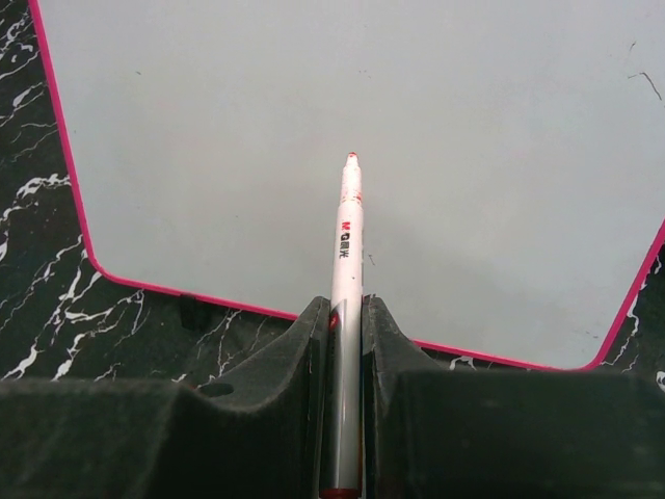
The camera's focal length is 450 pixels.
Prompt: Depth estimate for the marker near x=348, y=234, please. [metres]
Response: 0.154 m.

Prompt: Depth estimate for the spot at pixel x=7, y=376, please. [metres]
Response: 0.403 m.

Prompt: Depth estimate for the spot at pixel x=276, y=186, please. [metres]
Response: 0.316 m.

